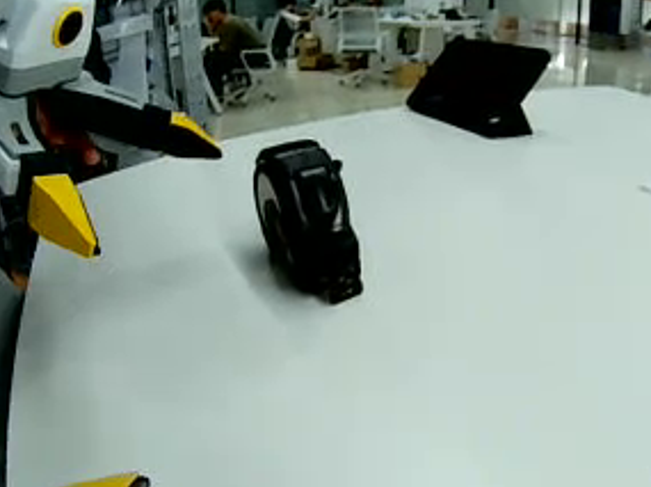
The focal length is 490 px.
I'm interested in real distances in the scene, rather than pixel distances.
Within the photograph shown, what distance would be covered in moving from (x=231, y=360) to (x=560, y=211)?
301 mm

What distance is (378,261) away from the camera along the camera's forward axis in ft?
1.130

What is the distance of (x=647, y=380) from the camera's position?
0.208 meters

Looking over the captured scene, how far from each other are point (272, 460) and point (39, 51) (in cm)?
25.4

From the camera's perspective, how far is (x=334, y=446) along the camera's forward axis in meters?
0.207

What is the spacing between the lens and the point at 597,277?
29.5 cm

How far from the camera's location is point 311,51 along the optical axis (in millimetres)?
5154

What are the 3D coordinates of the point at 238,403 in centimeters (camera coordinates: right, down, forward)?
(-4.6, 8.1, 23.7)

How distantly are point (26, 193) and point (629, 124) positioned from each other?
2.530 feet

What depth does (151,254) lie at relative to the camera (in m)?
0.393

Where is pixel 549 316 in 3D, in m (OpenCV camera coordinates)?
(0.134, 0.045, 0.267)

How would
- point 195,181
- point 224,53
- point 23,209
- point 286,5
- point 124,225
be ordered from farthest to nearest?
point 286,5 → point 224,53 → point 195,181 → point 124,225 → point 23,209

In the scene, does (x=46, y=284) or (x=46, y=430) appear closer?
(x=46, y=430)

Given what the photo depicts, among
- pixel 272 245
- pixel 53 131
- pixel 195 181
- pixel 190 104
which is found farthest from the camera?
pixel 190 104

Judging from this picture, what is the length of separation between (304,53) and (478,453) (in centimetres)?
547.2

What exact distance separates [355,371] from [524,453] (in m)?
0.098

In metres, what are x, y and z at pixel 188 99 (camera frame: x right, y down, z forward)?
(-0.339, -0.342, 1.104)

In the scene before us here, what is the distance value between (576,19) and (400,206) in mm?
5378

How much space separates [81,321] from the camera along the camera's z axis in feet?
1.038

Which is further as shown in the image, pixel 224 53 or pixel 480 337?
pixel 224 53

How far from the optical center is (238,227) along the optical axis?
0.419m

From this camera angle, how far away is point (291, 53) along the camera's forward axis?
530.0 cm

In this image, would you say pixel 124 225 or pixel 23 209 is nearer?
pixel 23 209
